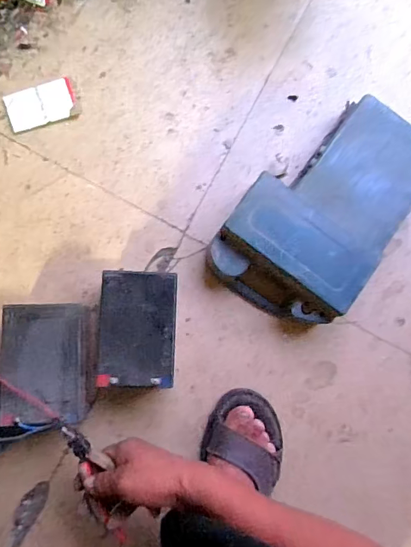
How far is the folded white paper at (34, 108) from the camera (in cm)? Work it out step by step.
Edge pixels: (7, 116), (74, 95)
Physical size ≈ 11.2 cm
Apparent size = √((74 − 7)² + (116 − 95)²) = 70 px
Focal length ≈ 420 px
Distance from the camera = focal length × physical size / apparent size = 420 × 11.2 / 70 = 67.2 cm
